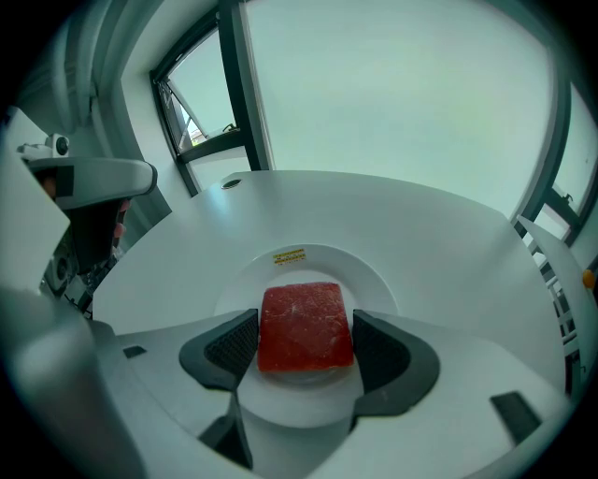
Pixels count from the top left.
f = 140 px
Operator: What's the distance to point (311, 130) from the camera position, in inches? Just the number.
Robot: 22.9
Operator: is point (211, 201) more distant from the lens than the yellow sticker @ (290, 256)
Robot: yes
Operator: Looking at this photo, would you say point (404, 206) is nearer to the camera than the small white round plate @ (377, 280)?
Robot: no
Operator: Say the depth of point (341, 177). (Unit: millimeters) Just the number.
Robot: 322
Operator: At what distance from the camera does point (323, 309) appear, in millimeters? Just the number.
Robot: 89
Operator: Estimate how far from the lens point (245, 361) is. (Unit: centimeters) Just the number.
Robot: 6.7
